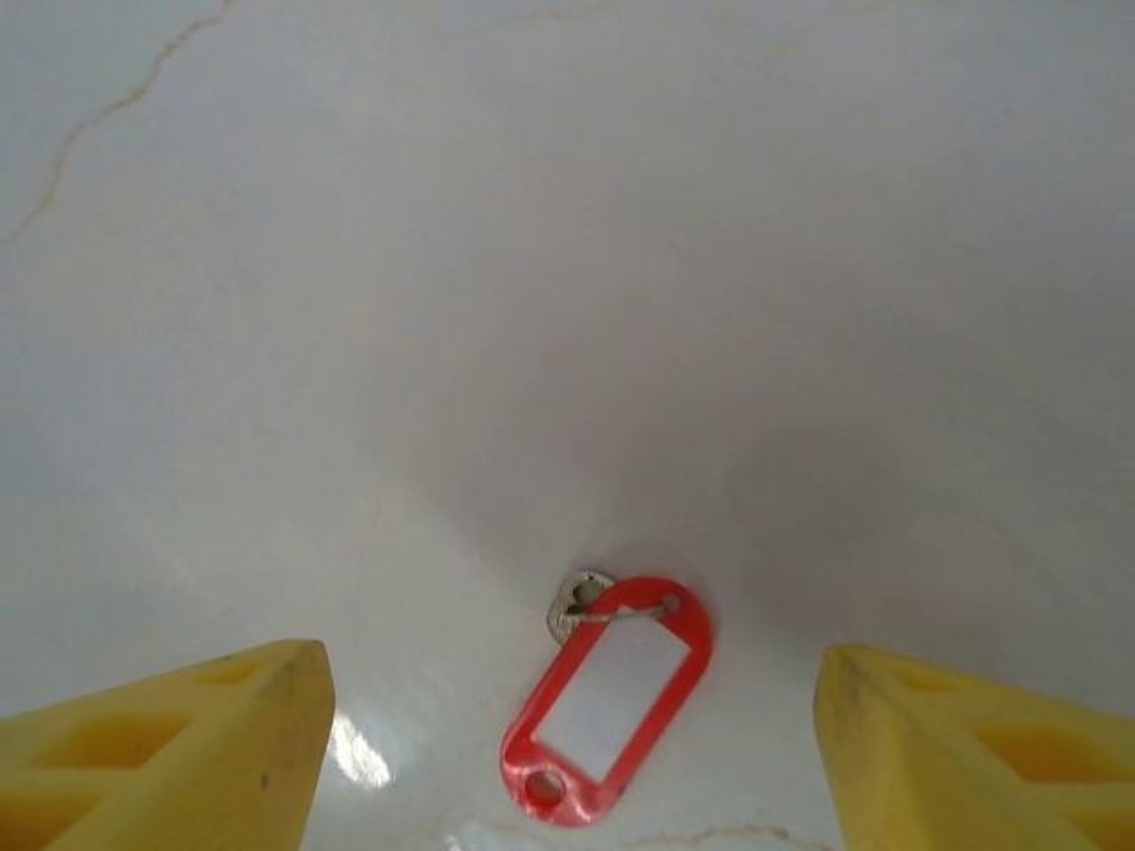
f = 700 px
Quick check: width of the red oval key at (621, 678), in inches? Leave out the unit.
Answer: 0.8
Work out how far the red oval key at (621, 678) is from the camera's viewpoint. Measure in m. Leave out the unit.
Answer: 0.119
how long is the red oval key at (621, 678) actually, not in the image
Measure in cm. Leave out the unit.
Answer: 4.8
